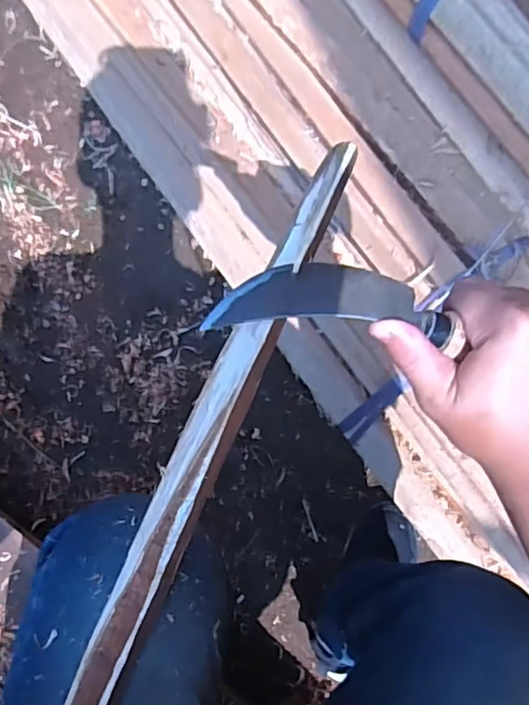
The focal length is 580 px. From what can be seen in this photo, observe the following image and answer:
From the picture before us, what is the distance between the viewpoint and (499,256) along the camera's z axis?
677 millimetres

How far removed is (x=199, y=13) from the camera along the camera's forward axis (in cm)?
82.0

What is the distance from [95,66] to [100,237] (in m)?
0.235

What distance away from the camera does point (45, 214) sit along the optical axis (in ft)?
3.554

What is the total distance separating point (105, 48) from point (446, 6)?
48.0cm

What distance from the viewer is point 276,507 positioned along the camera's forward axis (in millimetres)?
911

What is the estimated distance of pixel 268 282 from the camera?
0.281 m

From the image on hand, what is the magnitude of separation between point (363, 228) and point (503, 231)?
5.45 inches

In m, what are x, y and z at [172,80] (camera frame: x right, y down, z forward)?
(-0.133, -0.330, 0.875)

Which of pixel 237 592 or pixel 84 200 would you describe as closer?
pixel 237 592

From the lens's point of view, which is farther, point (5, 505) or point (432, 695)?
point (5, 505)

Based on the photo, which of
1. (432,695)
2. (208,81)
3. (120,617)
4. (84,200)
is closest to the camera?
(120,617)

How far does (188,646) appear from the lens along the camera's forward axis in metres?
0.310

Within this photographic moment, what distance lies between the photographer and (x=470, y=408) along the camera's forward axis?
30.4 cm

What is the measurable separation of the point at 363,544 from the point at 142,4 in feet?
2.608

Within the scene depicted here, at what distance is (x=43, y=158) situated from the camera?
1099mm

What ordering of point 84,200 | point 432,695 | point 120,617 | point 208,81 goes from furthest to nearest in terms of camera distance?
point 84,200 → point 208,81 → point 432,695 → point 120,617

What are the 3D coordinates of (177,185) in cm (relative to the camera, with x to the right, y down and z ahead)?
(-13.6, -21.5, 91.5)

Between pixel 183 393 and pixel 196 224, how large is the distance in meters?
0.257

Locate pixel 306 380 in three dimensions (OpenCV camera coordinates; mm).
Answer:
(51, 54, 837)

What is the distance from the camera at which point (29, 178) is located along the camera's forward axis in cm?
110.1

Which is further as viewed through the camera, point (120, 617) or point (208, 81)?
point (208, 81)

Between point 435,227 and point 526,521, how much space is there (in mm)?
453
